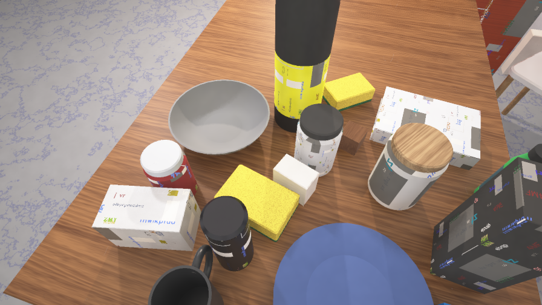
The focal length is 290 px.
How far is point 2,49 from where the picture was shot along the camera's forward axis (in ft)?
6.729

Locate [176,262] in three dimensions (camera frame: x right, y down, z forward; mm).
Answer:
(-135, 158, 419)

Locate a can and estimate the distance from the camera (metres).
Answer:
(228, 232), 0.307 metres

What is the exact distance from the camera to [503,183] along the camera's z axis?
305mm

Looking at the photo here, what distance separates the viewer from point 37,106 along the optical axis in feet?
5.671

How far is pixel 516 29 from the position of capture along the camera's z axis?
132.5cm

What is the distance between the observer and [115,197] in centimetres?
39.4

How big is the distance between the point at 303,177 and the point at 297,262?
122 mm

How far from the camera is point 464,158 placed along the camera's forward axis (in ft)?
1.617

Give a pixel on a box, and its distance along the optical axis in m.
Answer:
(493,232), 0.294 m

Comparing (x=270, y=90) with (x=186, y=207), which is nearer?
(x=186, y=207)

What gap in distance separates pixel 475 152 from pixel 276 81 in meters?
0.355

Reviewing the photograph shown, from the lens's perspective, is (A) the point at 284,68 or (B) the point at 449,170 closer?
(A) the point at 284,68

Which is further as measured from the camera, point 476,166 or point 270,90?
point 270,90

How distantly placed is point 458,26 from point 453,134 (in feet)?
1.417

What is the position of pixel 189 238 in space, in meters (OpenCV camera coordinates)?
(-0.114, 0.120, 0.407)

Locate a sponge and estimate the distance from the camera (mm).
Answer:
(348,92), 576 mm

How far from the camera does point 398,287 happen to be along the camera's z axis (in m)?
0.393

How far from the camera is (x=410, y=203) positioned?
17.32 inches

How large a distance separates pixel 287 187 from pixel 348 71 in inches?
13.71
